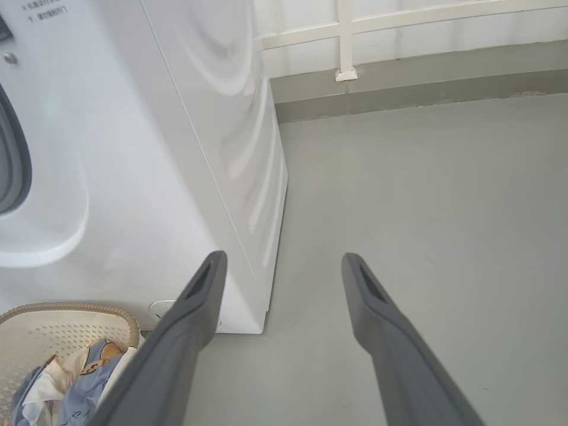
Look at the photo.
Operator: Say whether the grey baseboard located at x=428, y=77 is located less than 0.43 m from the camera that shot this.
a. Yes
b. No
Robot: b
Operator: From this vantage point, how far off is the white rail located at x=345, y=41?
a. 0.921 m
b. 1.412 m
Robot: a
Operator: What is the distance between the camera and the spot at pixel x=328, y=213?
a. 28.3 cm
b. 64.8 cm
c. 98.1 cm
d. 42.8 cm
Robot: b
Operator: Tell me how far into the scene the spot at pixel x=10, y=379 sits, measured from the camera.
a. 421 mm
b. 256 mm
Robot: a
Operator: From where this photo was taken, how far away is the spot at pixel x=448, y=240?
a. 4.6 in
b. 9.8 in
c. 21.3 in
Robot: c
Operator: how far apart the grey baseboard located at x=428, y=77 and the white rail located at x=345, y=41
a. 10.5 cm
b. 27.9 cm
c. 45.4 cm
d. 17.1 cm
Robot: b
